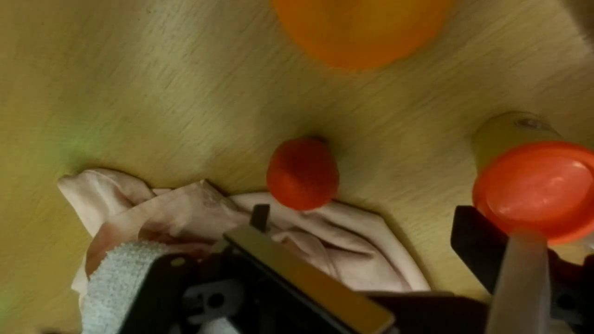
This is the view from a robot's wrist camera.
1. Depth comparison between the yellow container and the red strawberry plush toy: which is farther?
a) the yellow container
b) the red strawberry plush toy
b
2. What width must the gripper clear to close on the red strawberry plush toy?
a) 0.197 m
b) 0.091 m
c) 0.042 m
c
